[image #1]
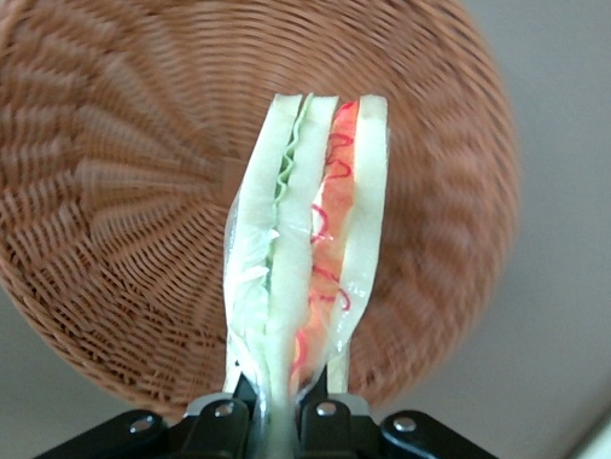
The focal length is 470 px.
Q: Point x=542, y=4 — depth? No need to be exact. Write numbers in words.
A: Twenty-five centimetres.
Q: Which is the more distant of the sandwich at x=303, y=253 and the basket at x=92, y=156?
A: The basket.
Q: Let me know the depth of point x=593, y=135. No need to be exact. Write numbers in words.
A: Twenty-seven centimetres.
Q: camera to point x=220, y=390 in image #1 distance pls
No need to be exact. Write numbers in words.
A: Thirty centimetres.
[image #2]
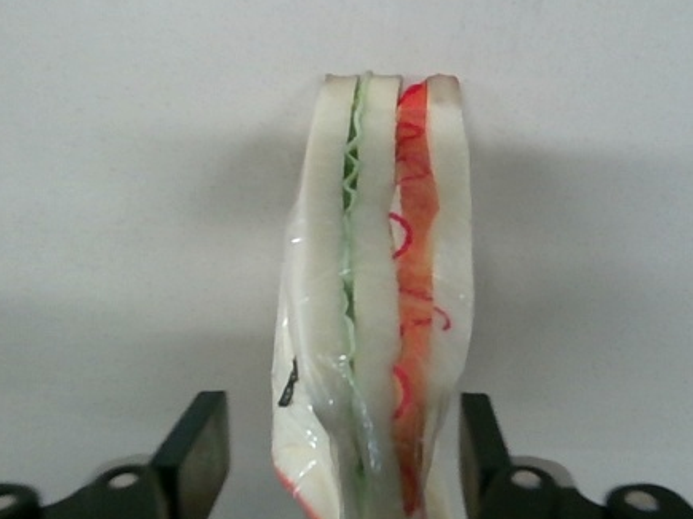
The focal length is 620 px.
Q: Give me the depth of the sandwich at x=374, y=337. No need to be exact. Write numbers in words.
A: Sixteen centimetres.
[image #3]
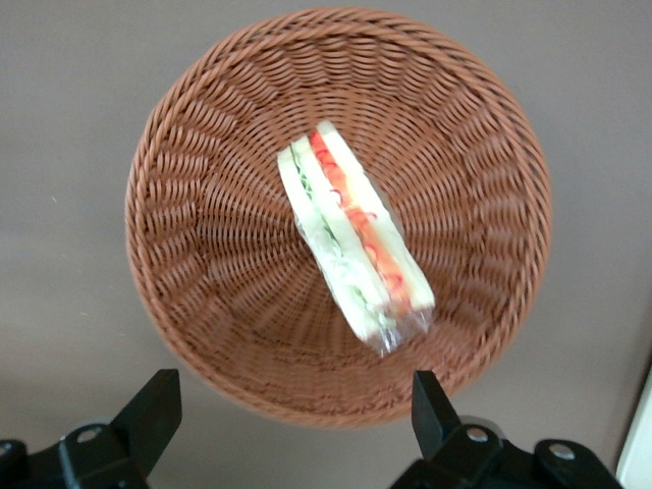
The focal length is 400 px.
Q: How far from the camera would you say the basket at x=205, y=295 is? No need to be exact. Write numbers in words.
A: Thirty-two centimetres.
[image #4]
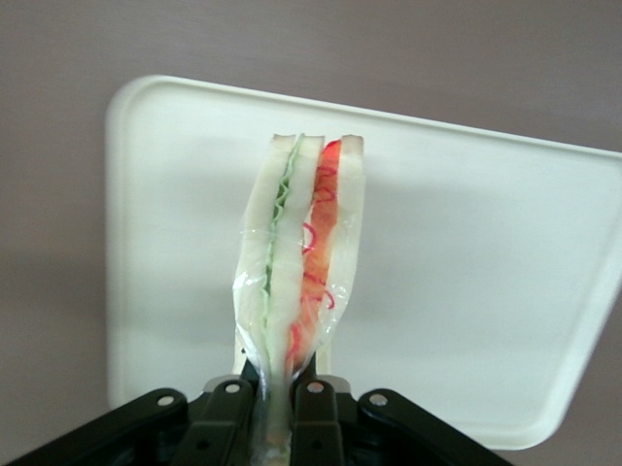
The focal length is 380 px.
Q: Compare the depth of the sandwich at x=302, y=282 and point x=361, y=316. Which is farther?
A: Point x=361, y=316.
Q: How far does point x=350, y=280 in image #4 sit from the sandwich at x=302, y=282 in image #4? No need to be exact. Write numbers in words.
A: Two centimetres.
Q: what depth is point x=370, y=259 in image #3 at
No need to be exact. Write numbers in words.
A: Twenty-two centimetres.
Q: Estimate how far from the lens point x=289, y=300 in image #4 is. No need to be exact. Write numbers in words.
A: Fourteen centimetres.
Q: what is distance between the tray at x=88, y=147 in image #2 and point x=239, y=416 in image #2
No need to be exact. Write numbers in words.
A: Twelve centimetres.
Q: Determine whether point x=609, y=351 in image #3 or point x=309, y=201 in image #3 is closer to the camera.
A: Point x=309, y=201 in image #3.
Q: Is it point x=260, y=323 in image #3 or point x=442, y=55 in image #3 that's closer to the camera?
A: Point x=442, y=55 in image #3.
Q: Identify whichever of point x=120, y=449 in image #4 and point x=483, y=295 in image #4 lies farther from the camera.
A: Point x=483, y=295 in image #4.
